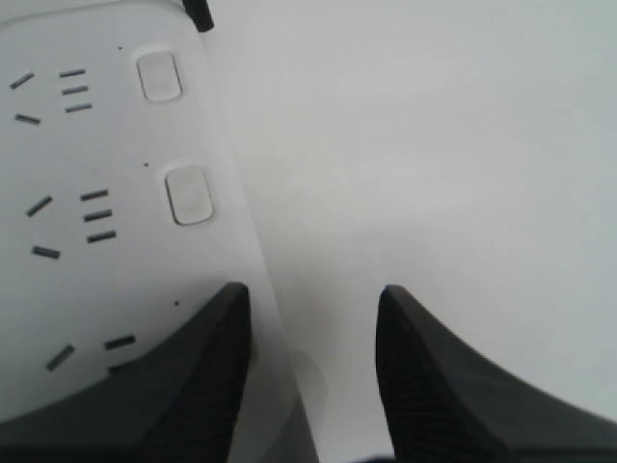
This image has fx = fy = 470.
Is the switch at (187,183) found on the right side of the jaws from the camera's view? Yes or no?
No.
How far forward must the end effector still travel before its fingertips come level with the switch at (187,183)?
3.3 centimetres.
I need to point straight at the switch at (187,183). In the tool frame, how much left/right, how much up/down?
Left: 3.6 centimetres, then up: 3.3 centimetres.
